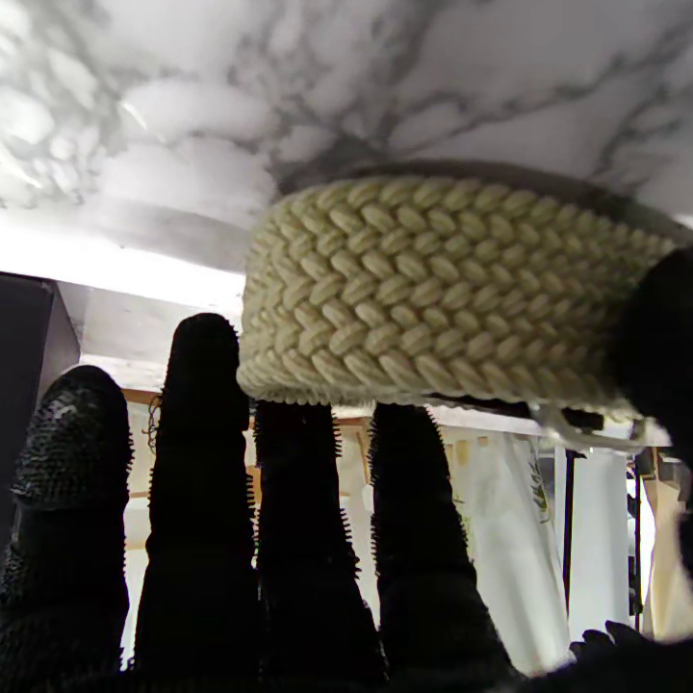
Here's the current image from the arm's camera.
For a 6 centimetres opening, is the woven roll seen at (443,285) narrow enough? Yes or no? yes
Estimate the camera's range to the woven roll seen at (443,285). about 3.0 inches
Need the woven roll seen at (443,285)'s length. about 2.3 inches
